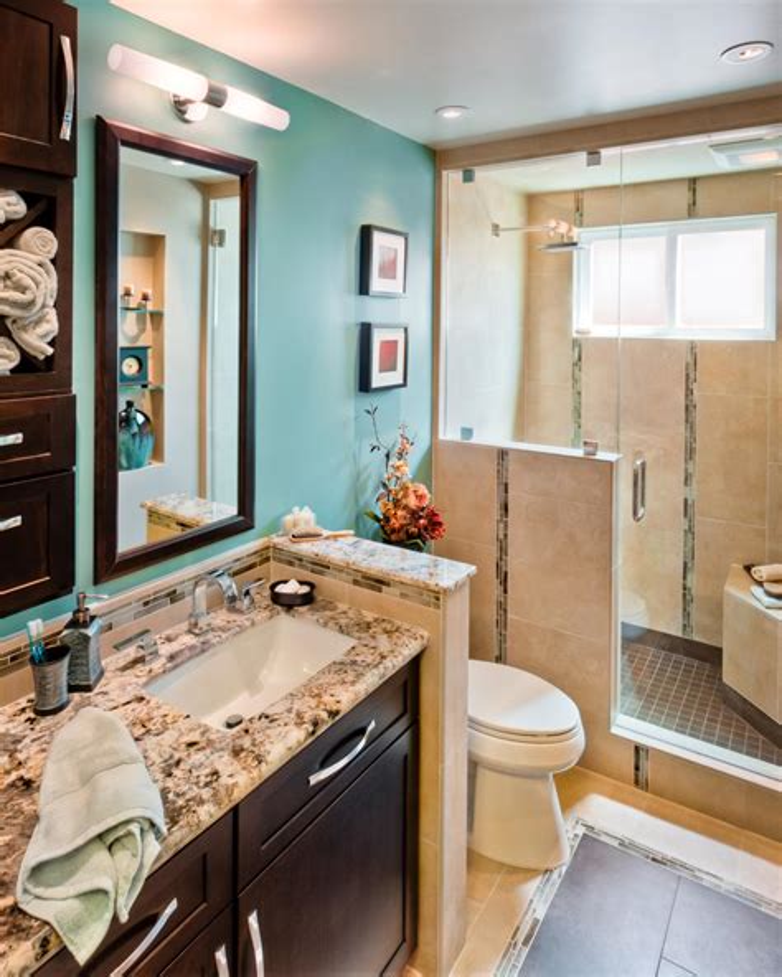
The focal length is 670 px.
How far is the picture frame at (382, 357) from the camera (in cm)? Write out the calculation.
Endpoints: (382, 323), (382, 391)
Real size ≈ 25.2 cm
Size in the image = 391 − 323 = 68 px
Distance = focal length × real size ÷ size in the image = 670 × 25.2 ÷ 68 = 248.3 cm
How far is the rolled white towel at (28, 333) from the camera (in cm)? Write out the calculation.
Endpoints: (42, 309), (42, 360)
Real size ≈ 9.9 cm
Size in the image = 360 − 309 = 51 px
Distance = focal length × real size ÷ size in the image = 670 × 9.9 ÷ 51 = 130.1 cm
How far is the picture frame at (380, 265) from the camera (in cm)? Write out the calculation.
Endpoints: (383, 227), (383, 296)
Real size ≈ 25.5 cm
Size in the image = 296 − 227 = 69 px
Distance = focal length × real size ÷ size in the image = 670 × 25.5 ÷ 69 = 247.6 cm
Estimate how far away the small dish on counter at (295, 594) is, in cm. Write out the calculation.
Endpoints: (270, 594), (314, 594)
Real size ≈ 12.5 cm
Size in the image = 314 − 270 = 44 px
Distance = focal length × real size ÷ size in the image = 670 × 12.5 ÷ 44 = 190.3 cm
